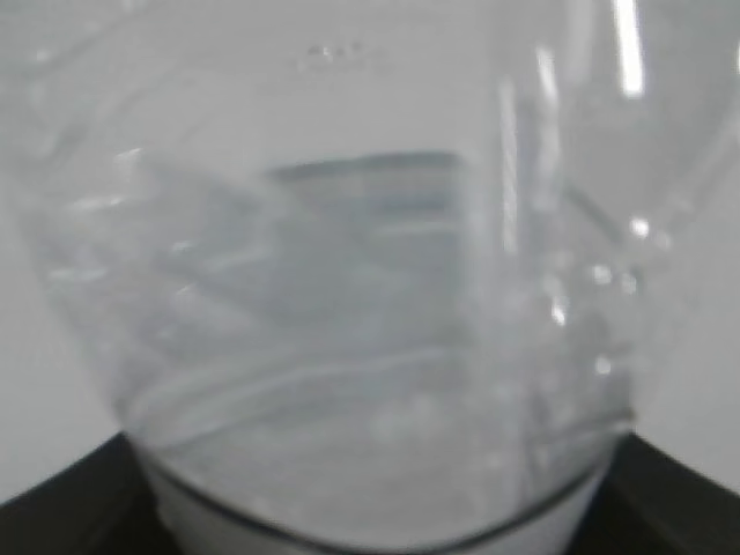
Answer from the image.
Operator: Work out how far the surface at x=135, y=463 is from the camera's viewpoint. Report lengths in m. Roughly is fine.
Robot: In camera coordinates, the surface at x=135, y=463 has a depth of 0.08 m.
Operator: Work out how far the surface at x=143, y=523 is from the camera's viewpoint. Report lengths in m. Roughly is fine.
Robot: In camera coordinates, the surface at x=143, y=523 has a depth of 0.07 m.
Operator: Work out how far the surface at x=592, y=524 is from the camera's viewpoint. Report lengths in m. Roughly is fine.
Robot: In camera coordinates, the surface at x=592, y=524 has a depth of 0.07 m.
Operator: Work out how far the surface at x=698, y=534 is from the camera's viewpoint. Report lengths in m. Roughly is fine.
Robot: In camera coordinates, the surface at x=698, y=534 has a depth of 0.06 m.
